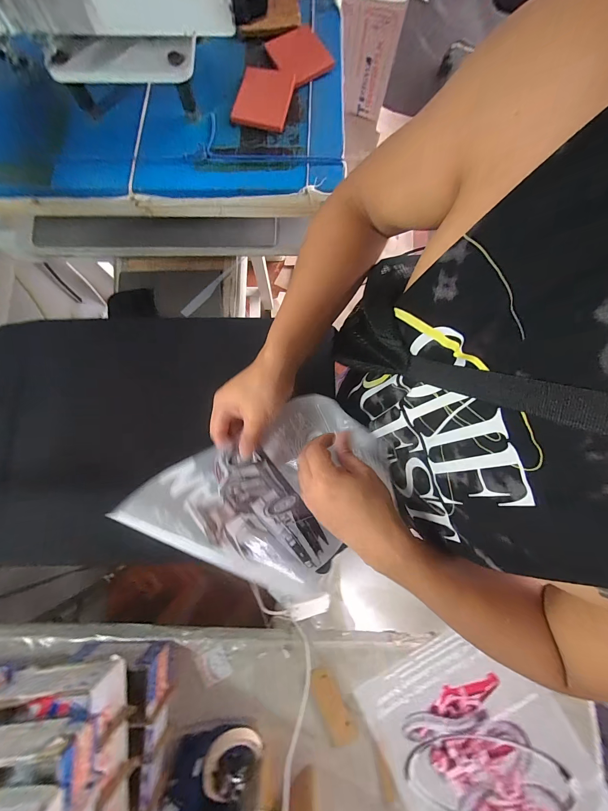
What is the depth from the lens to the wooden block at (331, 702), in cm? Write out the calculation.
Edge pixels: (314, 669), (348, 744)
Real size across the view: about 14.8 cm
Apparent size = sqrt((348 - 314)^2 + (744 - 669)^2) = 82 px
Focal length: about 310 px
Depth = focal length * real size / apparent size = 310 * 14.8 / 82 = 56.0 cm
